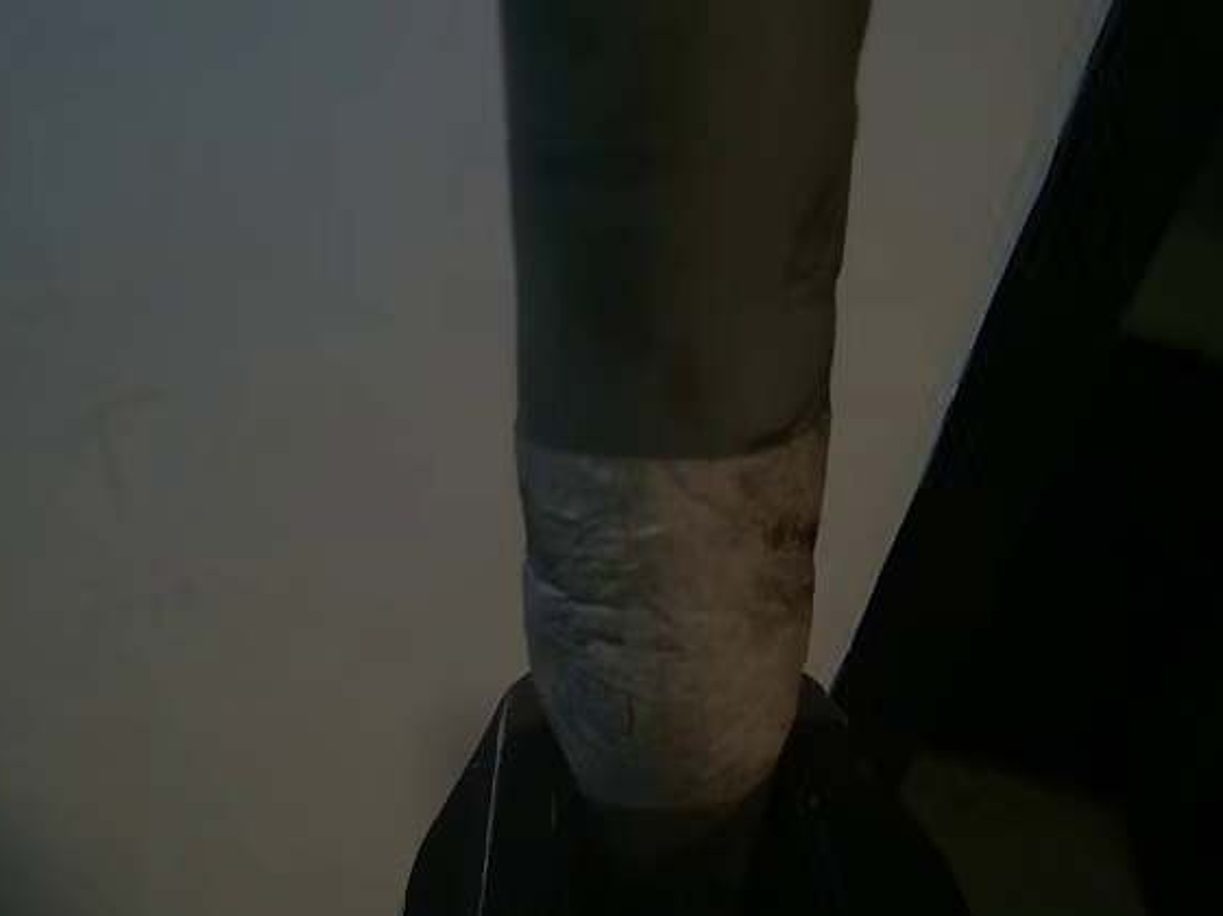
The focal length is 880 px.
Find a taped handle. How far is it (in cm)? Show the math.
Position in the image: (676, 589)
Endpoints: (519, 404), (827, 404)
Apparent size = 827 - 519 = 308 px
True size ≈ 2.1 cm
Depth = focal length × true size / apparent size = 880 × 2.1 / 308 = 6.0 cm
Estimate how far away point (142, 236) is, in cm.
29.8
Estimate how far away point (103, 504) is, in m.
0.343
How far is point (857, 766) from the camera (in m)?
0.074
